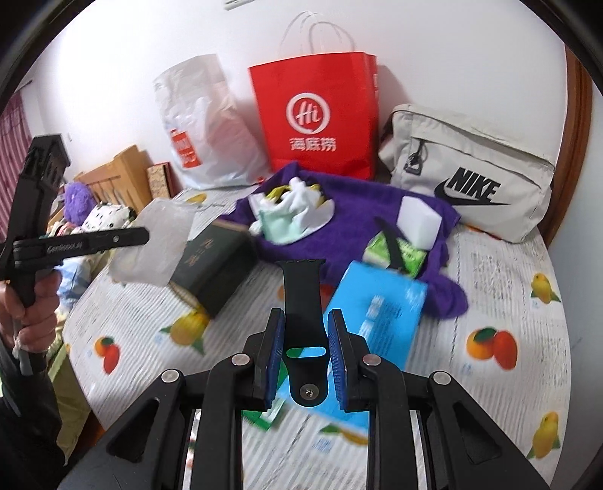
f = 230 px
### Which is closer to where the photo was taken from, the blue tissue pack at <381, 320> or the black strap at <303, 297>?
The black strap

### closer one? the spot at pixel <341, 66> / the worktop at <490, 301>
The worktop at <490, 301>

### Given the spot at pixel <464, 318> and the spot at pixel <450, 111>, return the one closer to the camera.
The spot at pixel <464, 318>

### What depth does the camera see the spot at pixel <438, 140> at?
~11.8 inches

